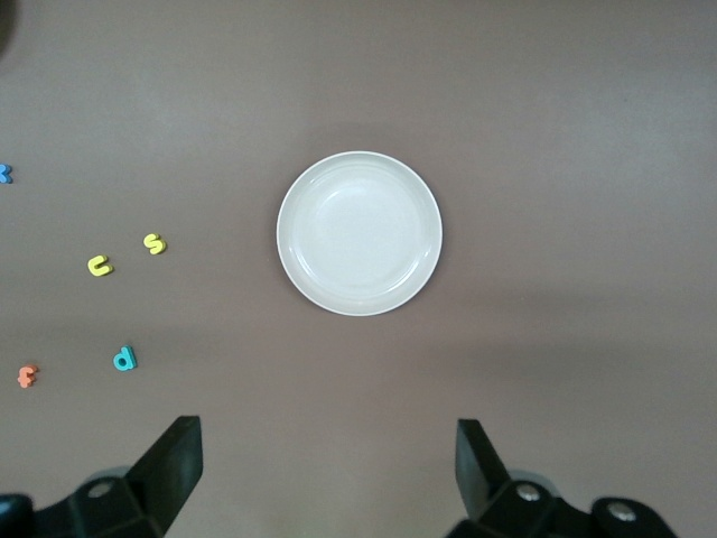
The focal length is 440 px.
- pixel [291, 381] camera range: 23 in.
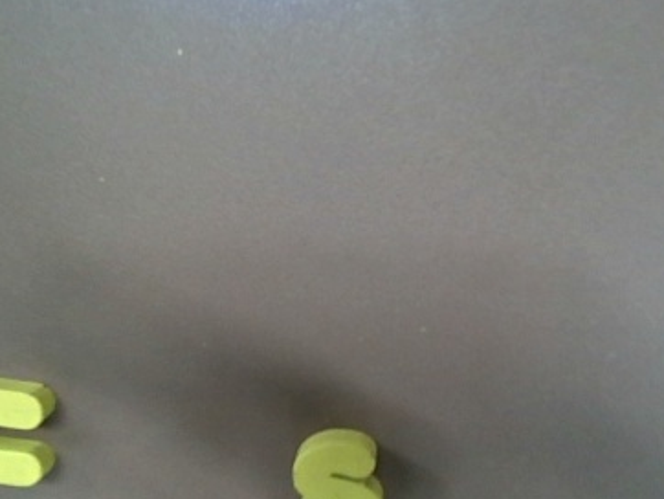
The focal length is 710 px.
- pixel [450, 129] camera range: 6 in.
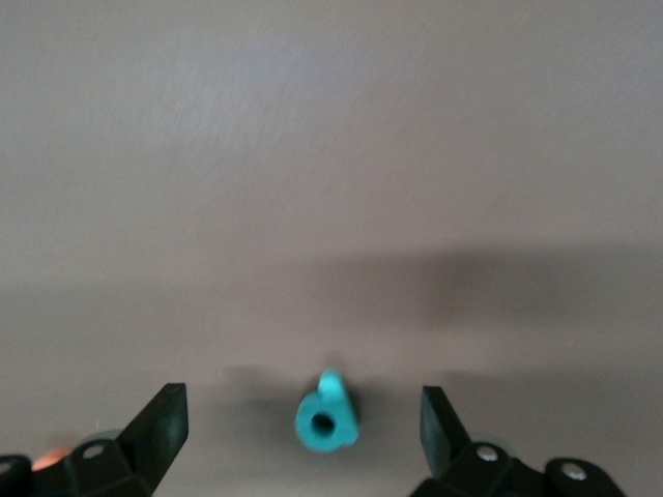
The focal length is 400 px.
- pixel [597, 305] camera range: 6 in.
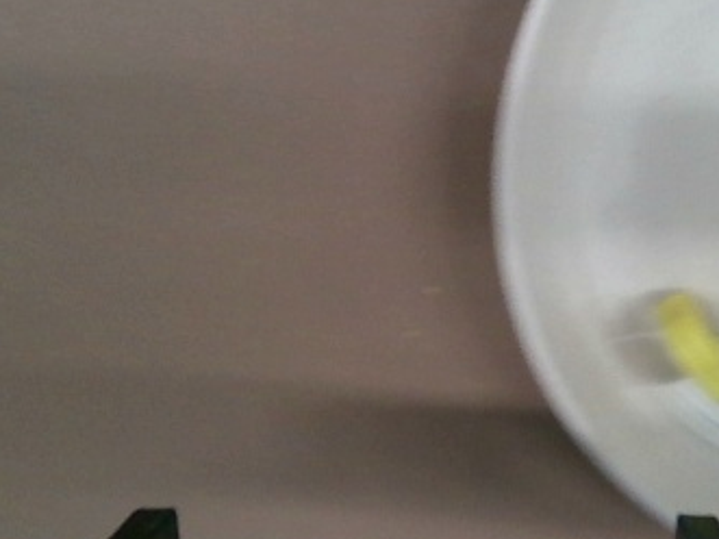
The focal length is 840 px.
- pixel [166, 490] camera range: 10 in.
